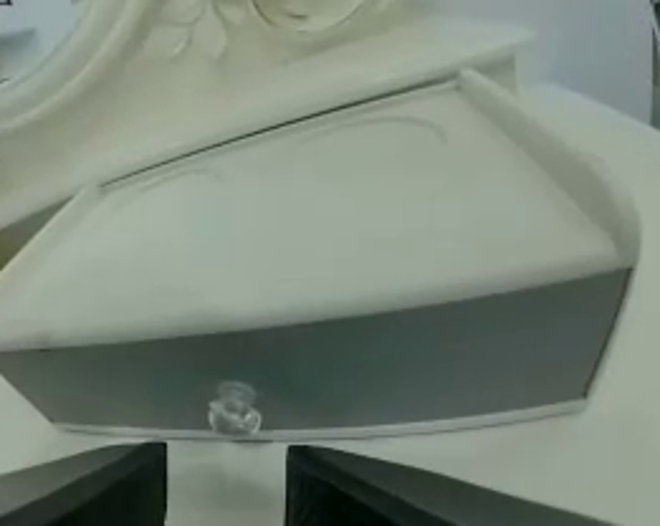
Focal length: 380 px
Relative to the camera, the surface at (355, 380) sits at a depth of 118 millimetres.
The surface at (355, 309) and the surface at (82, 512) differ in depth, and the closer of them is the surface at (82, 512).
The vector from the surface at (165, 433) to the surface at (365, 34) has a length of 319 millimetres.
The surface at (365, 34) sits 294 millimetres from the camera.
